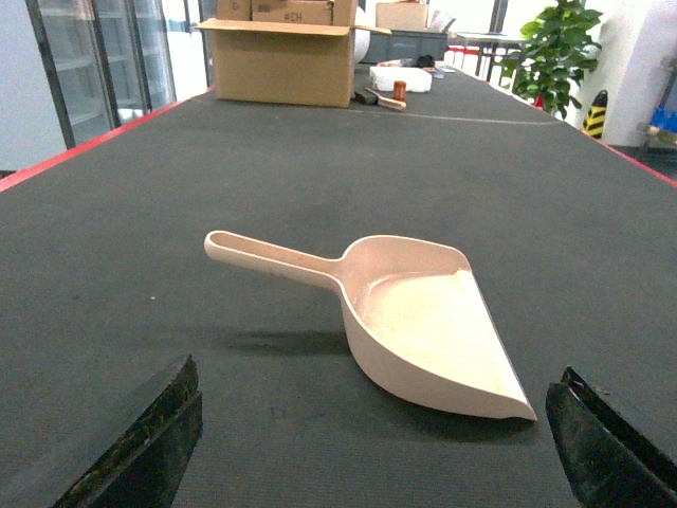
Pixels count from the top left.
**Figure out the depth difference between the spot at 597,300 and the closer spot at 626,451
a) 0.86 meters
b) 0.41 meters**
b

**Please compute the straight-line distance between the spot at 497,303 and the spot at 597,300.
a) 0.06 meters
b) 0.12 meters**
b

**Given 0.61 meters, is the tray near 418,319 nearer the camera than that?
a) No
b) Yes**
b

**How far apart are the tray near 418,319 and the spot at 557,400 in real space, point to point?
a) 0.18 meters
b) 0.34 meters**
b

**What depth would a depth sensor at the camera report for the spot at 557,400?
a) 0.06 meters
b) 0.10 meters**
b

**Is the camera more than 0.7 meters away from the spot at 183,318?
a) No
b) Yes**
a

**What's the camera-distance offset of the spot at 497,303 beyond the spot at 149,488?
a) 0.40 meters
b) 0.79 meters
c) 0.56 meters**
a

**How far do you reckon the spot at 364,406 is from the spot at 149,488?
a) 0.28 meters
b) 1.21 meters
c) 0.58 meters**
a

